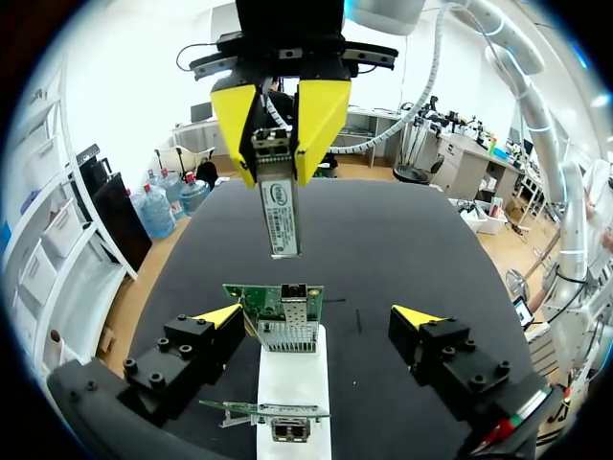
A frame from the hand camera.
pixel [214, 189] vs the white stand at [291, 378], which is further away pixel [214, 189]
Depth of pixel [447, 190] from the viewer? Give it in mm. 1584
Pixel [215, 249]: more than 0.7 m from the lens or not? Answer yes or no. no
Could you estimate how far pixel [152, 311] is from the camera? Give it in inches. 9.0
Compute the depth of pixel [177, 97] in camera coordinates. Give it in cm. 171.8
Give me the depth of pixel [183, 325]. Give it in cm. 6.5
